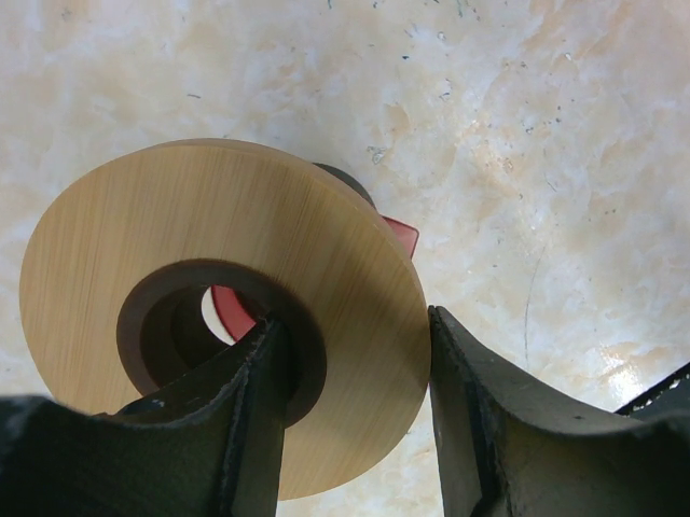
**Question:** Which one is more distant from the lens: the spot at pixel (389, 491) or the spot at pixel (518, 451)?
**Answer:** spot at pixel (389, 491)

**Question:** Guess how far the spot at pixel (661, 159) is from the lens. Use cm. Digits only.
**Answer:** 31.0

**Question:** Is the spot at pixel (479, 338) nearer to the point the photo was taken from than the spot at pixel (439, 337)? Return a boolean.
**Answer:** False

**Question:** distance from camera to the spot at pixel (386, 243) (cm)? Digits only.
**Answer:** 11.7

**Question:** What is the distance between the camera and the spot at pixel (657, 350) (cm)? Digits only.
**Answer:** 34.2

